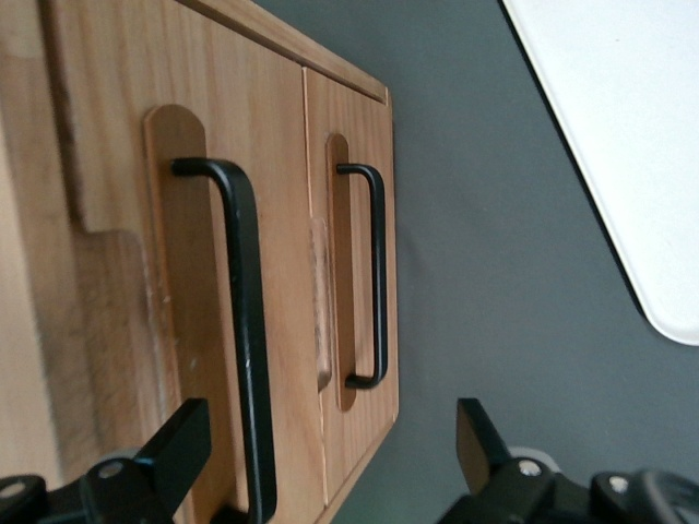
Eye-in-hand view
the point at (160,487) z distance from camera (centimeters) = 10.5
farther item, the point at (461,498) vs the point at (397,353) = point at (397,353)
depth of the point at (121,268) (centimeters) = 14.8
Distance (the point at (293,74), the point at (461,498)) (centimeters) = 23.9
the point at (543,437) depth estimate (centimeters) = 40.2
